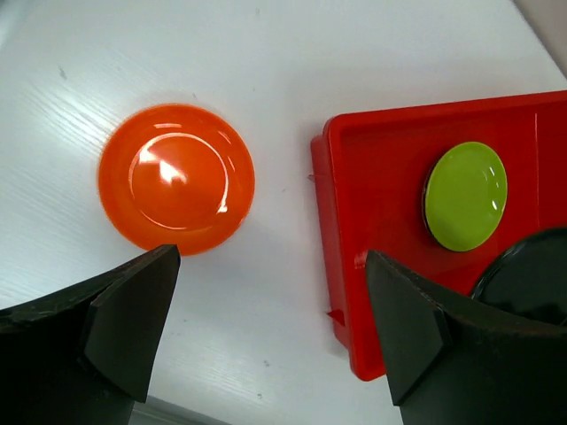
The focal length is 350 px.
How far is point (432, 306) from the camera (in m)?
0.083
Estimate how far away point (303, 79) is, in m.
0.404
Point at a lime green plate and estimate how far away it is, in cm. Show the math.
Location: (467, 185)
Endpoints: (453, 250), (477, 142)
Apparent span = sqrt((477 - 453)^2 + (250 - 142)^2) = 111 px
Real span ≈ 15.4 cm
Depth = focal length * real span / apparent span = 350 * 15.4 / 111 = 48.6 cm
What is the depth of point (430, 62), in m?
0.468
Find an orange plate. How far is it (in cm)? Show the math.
Location: (175, 168)
Endpoints: (98, 179), (253, 179)
Apparent span = 253 - 98 = 155 px
Real span ≈ 15.3 cm
Depth = focal length * real span / apparent span = 350 * 15.3 / 155 = 34.5 cm
